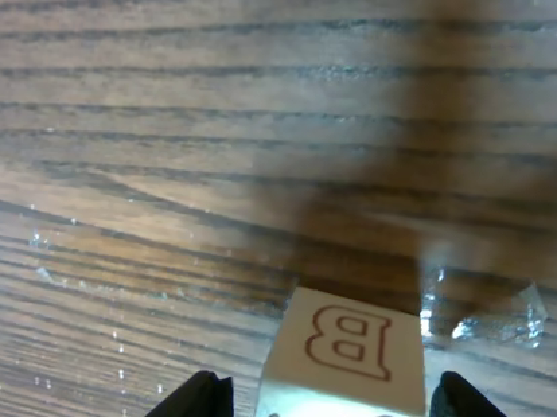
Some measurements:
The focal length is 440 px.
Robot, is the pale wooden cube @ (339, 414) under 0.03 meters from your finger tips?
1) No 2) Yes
2
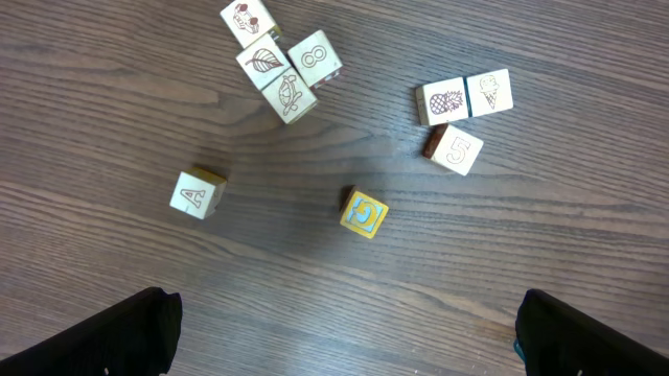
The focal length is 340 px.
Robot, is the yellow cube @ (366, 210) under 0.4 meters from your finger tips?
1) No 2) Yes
2
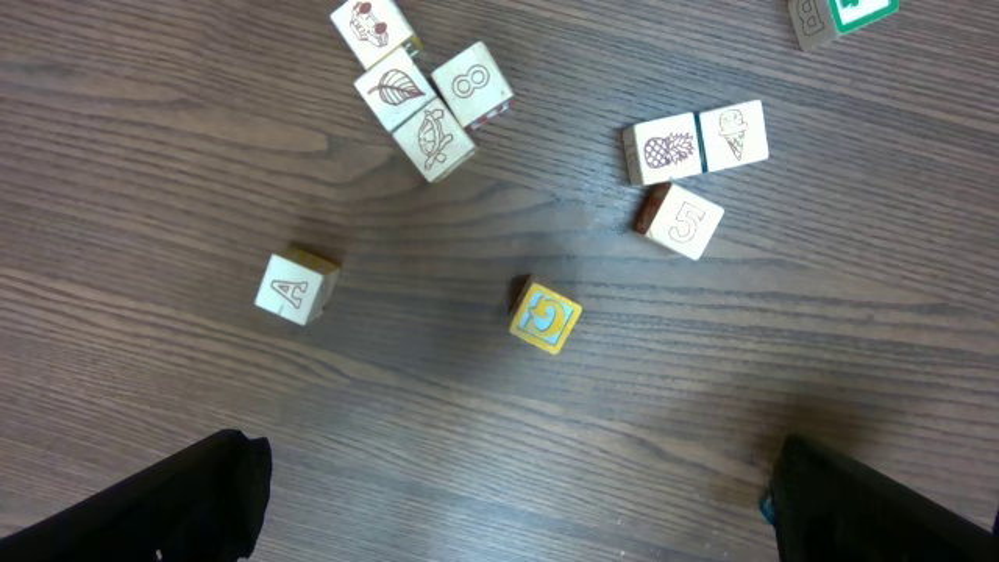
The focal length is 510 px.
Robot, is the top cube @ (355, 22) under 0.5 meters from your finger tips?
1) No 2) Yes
2
